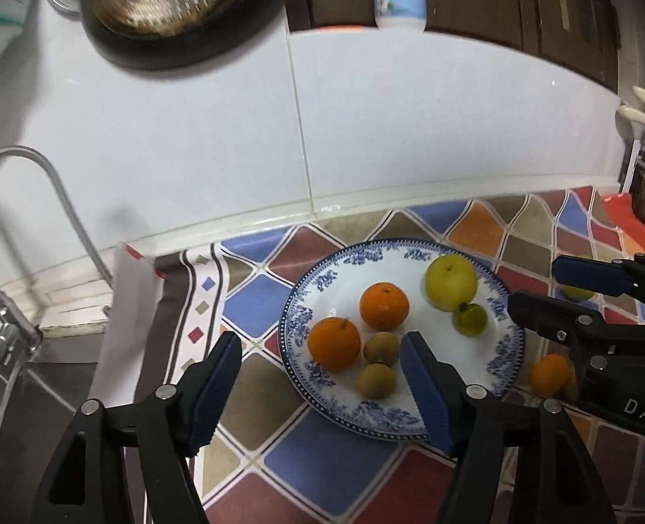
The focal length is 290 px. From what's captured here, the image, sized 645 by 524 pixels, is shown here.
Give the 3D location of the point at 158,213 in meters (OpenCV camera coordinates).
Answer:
(-0.193, -0.057, 0.293)

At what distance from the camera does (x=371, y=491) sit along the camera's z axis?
0.447 feet

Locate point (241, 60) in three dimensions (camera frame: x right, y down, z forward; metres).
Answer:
(-0.076, -0.191, 0.213)

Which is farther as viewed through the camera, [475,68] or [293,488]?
[475,68]

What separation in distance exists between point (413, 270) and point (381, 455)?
18.7 centimetres

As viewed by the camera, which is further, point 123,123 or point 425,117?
point 425,117

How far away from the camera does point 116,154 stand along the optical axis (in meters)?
0.237

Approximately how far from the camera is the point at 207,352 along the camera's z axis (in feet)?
0.788

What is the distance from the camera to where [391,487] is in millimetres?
136

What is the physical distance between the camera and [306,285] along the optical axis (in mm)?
279

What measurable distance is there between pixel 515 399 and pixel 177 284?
0.364 meters

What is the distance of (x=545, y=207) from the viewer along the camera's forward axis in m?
0.323

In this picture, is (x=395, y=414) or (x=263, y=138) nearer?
(x=395, y=414)

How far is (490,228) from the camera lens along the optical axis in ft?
1.066

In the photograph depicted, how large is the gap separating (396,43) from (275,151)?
174mm

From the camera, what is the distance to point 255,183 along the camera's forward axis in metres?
0.296

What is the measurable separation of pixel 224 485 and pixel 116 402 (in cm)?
13.5

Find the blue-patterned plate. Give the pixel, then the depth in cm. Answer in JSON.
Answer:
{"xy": [504, 350], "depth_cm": 19.1}
